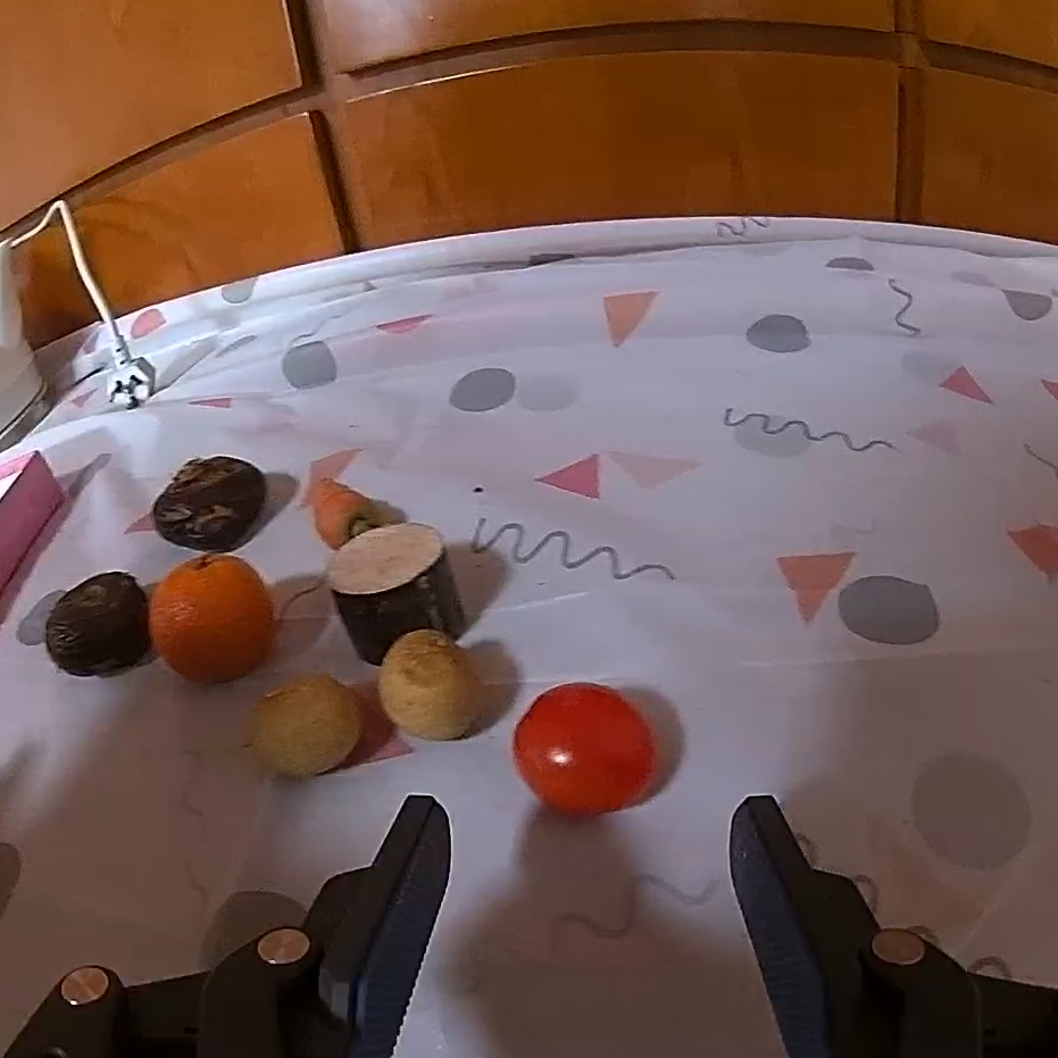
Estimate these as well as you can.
In the comparison between the red tomato and the small carrot, the closer to the camera is the red tomato.
The red tomato is roughly 3.0 centimeters across.
From the lens, the dark round fruit at pixel x=94, y=633 is about 18.7 centimeters away.
The segment joining the red tomato at pixel x=581, y=735 and the dark round fruit at pixel x=94, y=633 has a length of 16.6 centimeters.
